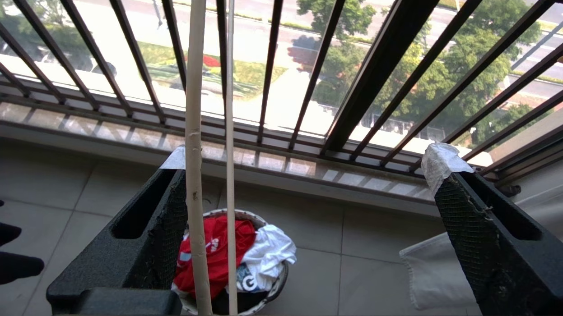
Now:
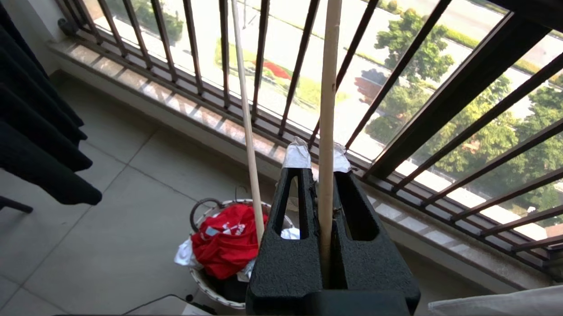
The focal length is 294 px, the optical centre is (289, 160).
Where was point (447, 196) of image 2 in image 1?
[403, 149]
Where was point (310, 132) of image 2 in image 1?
[256, 123]
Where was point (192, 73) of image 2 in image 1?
[112, 95]
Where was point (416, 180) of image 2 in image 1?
[370, 142]
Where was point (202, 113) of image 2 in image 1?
[138, 135]
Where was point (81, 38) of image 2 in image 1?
out of view
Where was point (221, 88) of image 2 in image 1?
[150, 103]
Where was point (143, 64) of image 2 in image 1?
[53, 99]
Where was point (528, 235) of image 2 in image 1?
[478, 164]
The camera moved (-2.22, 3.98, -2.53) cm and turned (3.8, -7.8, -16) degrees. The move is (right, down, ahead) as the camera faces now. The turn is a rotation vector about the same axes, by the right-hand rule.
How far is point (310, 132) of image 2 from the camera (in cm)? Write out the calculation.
Match in image 1: (256, 123)
Lens distortion: small
Without the rotation = (256, 123) rotated by (-3.8, 7.8, 16) degrees = (304, 141)
Parallax in y = 141 − 132 = 9 px, too small to triangulate
Depth by eye ≈ 117.2 cm
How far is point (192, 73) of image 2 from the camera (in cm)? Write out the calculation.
Match in image 1: (112, 95)
Lens distortion: small
Without the rotation = (112, 95) rotated by (-3.8, 7.8, 16) degrees = (184, 81)
Parallax in x = 184 − 192 = -8 px, too small to triangulate
Depth by eye ≈ 120.6 cm
